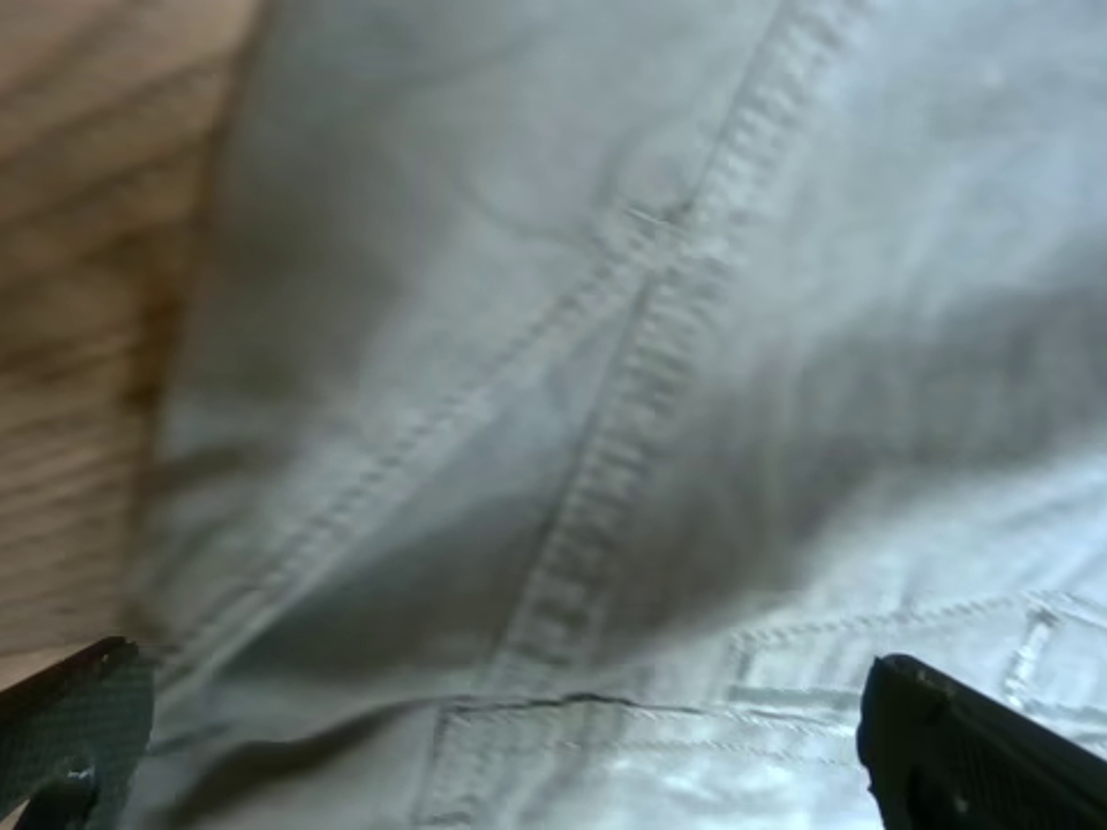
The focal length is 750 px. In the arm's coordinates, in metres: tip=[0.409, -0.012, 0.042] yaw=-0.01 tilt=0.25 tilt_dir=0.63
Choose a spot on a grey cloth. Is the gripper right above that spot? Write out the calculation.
Grey cloth: at (709, 376)
Where the gripper would land: (454, 519)
Offset right in the image ≈ 0.050 m
Offset up in the image ≈ 0.025 m
Image right, in the arm's axes = (cos(yaw), sin(yaw)) = (cos(-0.01), sin(-0.01)) = (1.000, -0.010)
Image up, in the arm's axes = (-sin(yaw), cos(yaw)) = (0.010, 1.000)
Move = offset right × image right + offset up × image up = 0.050 × (1.000, -0.010) + 0.025 × (0.010, 1.000) = (0.050, 0.025) m
New position = tip + move = (0.409, -0.012) + (0.050, 0.025) = (0.459, 0.013) m
Length of the move = √(0.050² + 0.025²) = 0.056 m
Lined up (within 0.02 m)? 0.056 ≥ 0.02, so no
